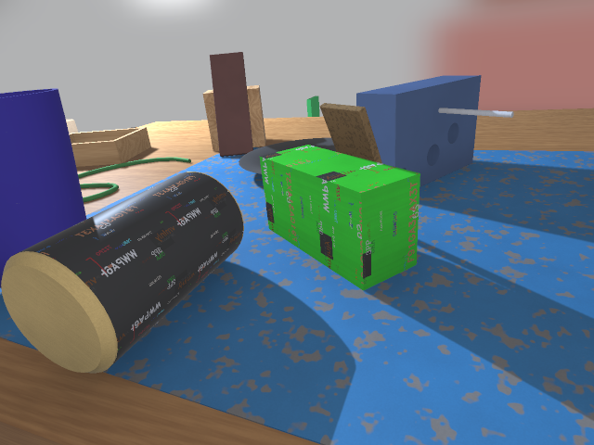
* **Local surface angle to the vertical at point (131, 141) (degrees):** 0
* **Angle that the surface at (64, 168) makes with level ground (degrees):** 84
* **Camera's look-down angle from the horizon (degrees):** 24
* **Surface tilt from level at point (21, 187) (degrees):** 84
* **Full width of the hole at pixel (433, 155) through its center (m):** 0.021
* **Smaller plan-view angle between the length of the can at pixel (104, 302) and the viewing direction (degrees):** 24
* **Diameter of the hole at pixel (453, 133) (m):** 0.021
